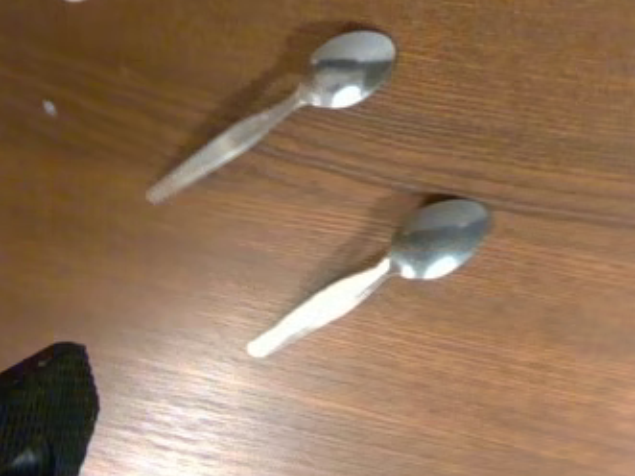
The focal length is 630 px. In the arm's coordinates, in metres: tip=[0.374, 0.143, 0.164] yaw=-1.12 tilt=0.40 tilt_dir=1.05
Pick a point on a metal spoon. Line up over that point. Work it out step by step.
Metal spoon: at (440, 237)
Spot straight below the gripper: (486, 183)
Gap right in the picture ~ -0.017 m
Gap up in the picture ~ -0.022 m
Picture right, in the arm's axes = (cos(yaw), sin(yaw)) = (cos(-1.12), sin(-1.12)) = (0.436, -0.900)
Picture up, in the arm's axes = (-sin(yaw), cos(yaw)) = (0.900, 0.436)
Move = gap right * picture right + gap up * picture up = -0.017 * (0.436, -0.900) + (-0.022) * (0.900, 0.436) = (-0.027, 0.006) m
Goal = tip + move = (0.374, 0.143) + (-0.027, 0.006) = (0.347, 0.149) m
Length of the move = sqrt((-0.027)**2 + 0.006**2) = 0.028 m
Lined up already (within 0.02 m)? 0.028 >= 0.02, so no
